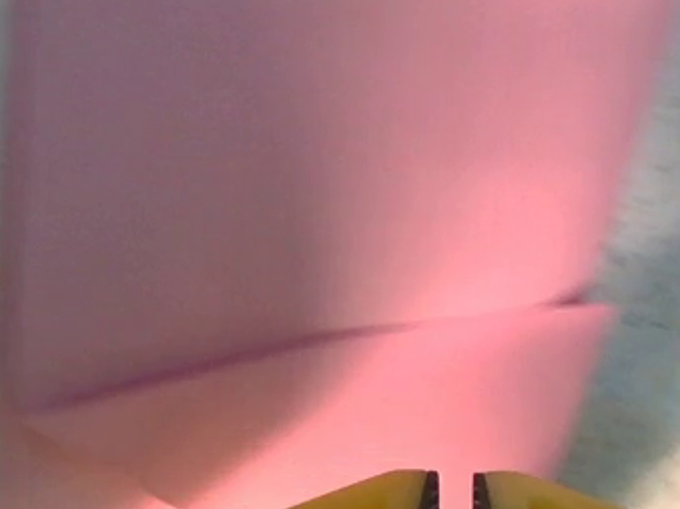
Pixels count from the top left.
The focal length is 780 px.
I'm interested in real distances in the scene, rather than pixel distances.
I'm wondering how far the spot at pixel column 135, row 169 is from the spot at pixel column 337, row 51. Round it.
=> About 1 inch
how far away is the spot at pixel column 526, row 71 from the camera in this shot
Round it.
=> About 4 inches
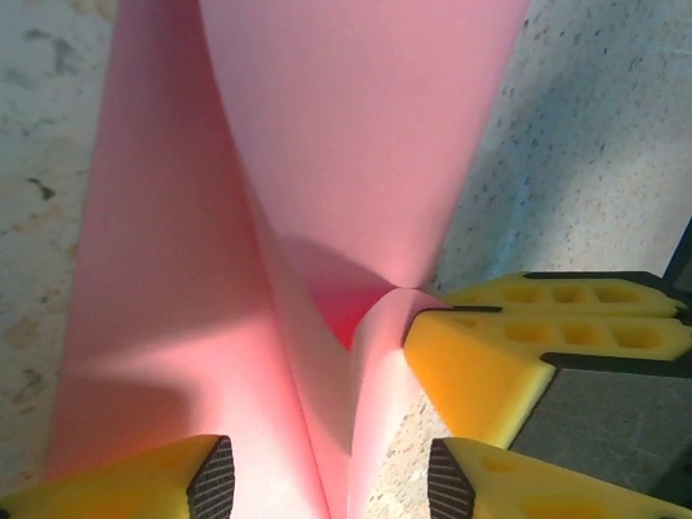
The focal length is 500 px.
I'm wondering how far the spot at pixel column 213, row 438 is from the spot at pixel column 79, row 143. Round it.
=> About 2 inches
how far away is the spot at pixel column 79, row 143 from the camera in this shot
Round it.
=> About 2 inches
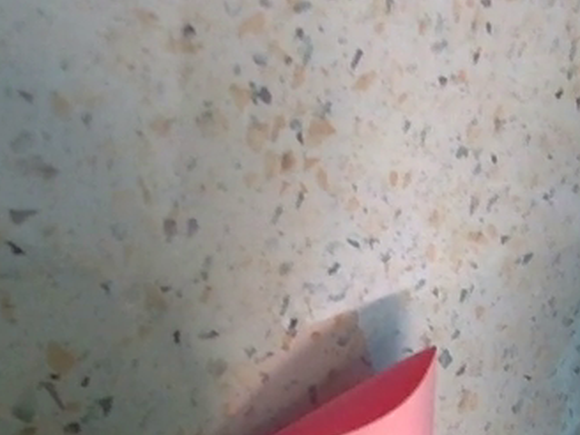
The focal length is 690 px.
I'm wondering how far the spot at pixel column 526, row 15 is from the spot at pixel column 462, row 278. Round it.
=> About 2 inches
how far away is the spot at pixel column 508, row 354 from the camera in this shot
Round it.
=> About 6 inches
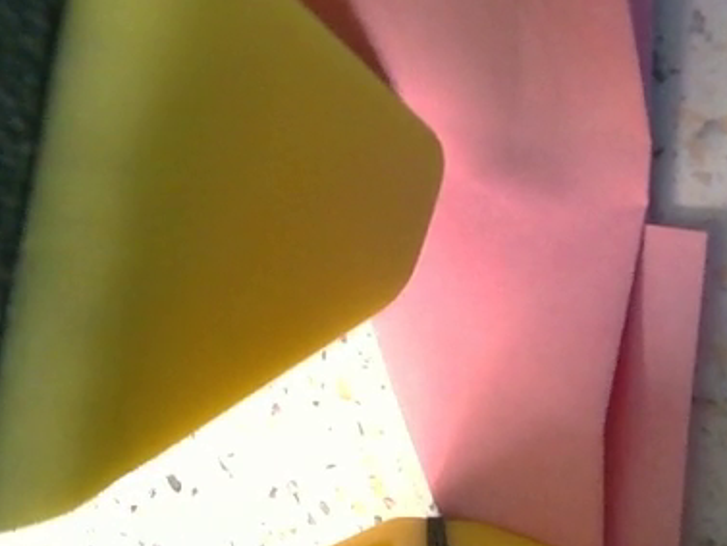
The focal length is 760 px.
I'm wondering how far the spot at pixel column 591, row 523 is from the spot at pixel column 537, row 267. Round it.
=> About 1 inch
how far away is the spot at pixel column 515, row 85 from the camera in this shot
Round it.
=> About 3 inches
